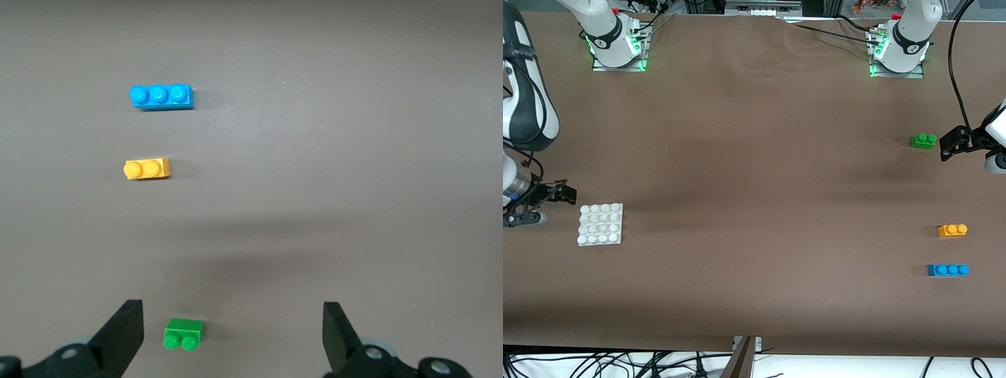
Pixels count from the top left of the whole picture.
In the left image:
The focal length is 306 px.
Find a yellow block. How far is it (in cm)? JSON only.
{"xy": [147, 169], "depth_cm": 49.6}
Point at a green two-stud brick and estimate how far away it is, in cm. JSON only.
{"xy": [184, 334], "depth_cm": 53.3}
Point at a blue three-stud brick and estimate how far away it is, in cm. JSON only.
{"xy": [161, 96], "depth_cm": 48.4}
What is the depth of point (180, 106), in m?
0.515
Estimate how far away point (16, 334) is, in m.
0.572
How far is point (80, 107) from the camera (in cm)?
53.3
